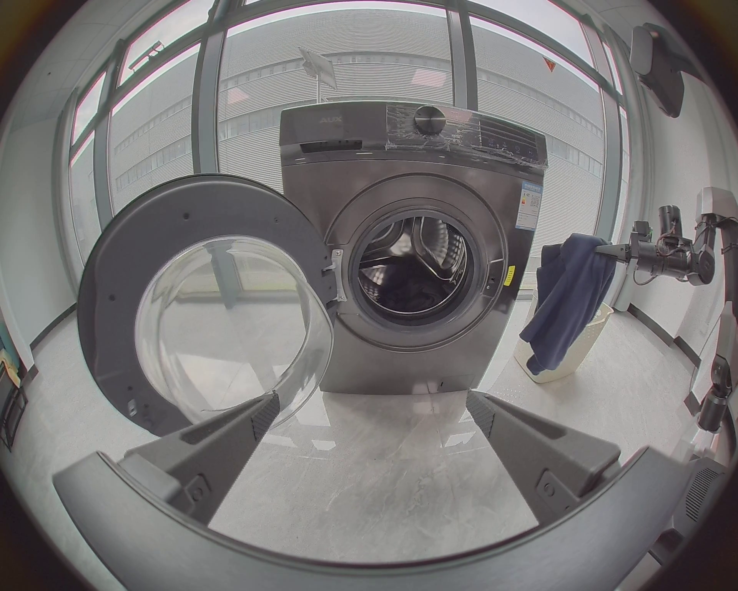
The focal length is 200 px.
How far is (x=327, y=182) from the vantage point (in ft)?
1.19

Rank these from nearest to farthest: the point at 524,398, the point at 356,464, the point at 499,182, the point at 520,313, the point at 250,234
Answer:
the point at 250,234
the point at 499,182
the point at 356,464
the point at 524,398
the point at 520,313

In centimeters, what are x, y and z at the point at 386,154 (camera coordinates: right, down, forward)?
(3.3, -26.7, 33.2)

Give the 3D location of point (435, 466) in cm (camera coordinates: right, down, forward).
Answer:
(19.3, 49.8, 45.1)

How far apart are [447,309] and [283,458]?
0.66 metres

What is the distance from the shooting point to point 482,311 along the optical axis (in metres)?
0.50

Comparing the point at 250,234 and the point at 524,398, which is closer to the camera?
the point at 250,234

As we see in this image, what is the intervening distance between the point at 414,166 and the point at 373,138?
97 millimetres

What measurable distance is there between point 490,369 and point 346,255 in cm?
78.7

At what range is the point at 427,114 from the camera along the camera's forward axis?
0.919 feet

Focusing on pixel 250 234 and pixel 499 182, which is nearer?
pixel 250 234

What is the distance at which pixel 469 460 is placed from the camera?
0.45 meters

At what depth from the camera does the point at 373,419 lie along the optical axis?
1.976 feet

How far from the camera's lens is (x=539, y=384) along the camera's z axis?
0.65m

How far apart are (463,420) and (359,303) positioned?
54.0 centimetres

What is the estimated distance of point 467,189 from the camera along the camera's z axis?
36.0 centimetres

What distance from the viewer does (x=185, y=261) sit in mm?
187
